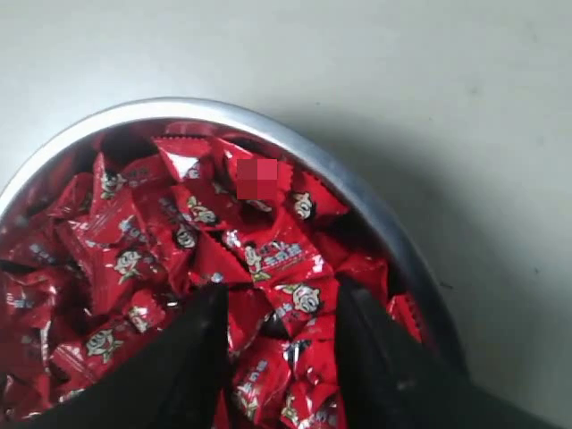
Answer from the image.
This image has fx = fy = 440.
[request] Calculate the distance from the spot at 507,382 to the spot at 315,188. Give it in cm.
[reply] 9.7
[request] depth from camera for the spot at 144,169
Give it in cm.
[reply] 19.5
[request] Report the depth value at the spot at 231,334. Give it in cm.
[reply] 17.6
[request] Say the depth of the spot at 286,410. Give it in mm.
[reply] 175
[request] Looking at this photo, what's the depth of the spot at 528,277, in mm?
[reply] 155
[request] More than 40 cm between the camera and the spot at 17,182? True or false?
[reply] False
